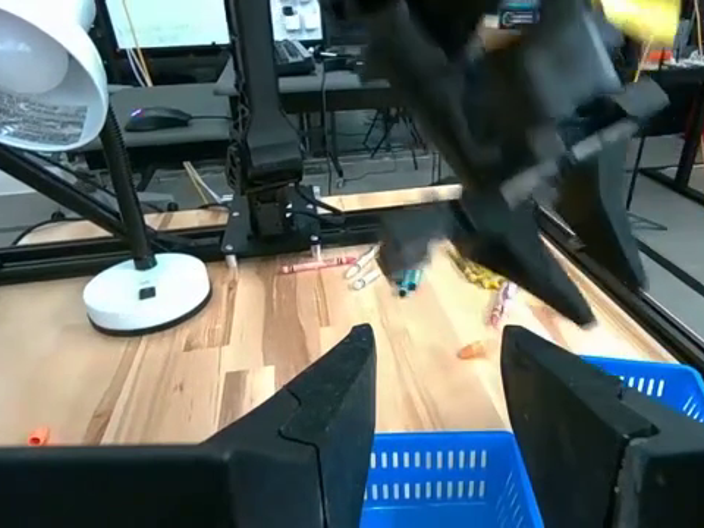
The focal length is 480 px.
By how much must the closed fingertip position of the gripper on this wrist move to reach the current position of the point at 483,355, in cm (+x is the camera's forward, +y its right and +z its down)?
(32.8, 10.2, 6.8)

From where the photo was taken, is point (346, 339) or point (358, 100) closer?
point (346, 339)

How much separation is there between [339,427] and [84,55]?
40.3 cm

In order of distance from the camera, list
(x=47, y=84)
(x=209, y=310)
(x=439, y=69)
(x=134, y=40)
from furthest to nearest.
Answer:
1. (x=134, y=40)
2. (x=209, y=310)
3. (x=47, y=84)
4. (x=439, y=69)

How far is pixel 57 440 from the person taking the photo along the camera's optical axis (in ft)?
1.282

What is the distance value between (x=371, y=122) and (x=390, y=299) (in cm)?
329.3

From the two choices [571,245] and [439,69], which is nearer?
[439,69]

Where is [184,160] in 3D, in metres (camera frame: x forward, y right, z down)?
(0.999, -0.337, -0.209)

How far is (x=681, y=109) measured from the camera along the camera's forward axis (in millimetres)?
2842

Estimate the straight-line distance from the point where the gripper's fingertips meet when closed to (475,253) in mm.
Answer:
151

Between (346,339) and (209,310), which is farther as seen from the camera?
(209,310)

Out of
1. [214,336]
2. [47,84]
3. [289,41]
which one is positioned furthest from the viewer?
[289,41]

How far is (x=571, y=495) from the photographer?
0.069m

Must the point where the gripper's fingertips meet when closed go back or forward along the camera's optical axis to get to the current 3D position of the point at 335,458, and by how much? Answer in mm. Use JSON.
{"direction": "back", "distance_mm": 43}

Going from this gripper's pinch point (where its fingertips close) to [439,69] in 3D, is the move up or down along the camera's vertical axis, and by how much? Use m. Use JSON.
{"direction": "up", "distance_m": 0.116}

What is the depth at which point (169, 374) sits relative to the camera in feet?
1.470

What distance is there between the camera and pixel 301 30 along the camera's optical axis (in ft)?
9.113

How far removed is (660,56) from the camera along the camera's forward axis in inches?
84.81

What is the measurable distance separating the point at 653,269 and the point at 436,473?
2191 millimetres

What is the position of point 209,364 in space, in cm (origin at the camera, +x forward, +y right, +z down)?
(45.6, -13.1, 9.3)

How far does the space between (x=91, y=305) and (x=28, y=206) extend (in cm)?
297.2

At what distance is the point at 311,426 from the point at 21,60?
1.456ft

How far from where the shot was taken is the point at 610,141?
0.779ft

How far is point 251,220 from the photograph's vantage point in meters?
0.632

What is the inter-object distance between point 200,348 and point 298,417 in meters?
0.440

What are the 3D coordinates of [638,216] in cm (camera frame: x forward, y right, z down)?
(249.8, 160.2, -26.7)

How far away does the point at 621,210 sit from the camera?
0.243m
